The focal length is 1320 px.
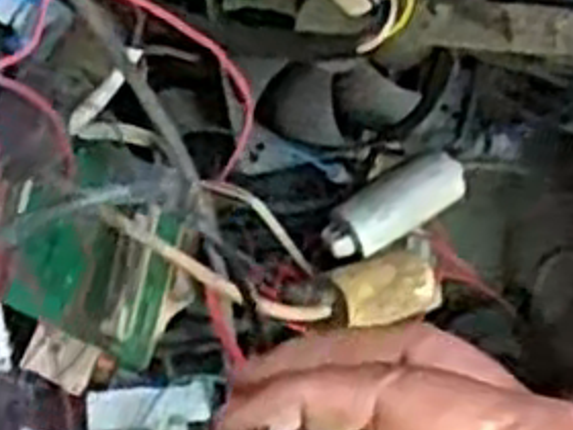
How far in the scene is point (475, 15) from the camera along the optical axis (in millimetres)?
566

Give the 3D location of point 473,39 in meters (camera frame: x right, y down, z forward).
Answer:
(0.084, -0.078, 0.587)

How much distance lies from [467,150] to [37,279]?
0.232m

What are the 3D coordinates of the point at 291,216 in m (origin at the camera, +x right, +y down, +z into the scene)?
(0.003, 0.000, 0.637)

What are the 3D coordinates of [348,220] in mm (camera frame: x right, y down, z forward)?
(29, 2, 612)

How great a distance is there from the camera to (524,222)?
0.693 m

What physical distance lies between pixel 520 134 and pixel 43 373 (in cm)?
27.4

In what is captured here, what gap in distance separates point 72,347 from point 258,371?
11.74 inches

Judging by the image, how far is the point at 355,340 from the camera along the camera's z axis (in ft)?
1.151

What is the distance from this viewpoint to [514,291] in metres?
0.661

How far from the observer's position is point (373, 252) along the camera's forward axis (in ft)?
2.012

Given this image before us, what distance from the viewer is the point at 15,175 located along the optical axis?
2.011 feet

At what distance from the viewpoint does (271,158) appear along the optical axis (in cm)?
63.9

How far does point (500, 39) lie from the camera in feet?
1.903

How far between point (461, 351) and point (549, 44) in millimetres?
254

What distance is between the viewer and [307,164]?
64.3 cm

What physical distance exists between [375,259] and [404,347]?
0.264 metres
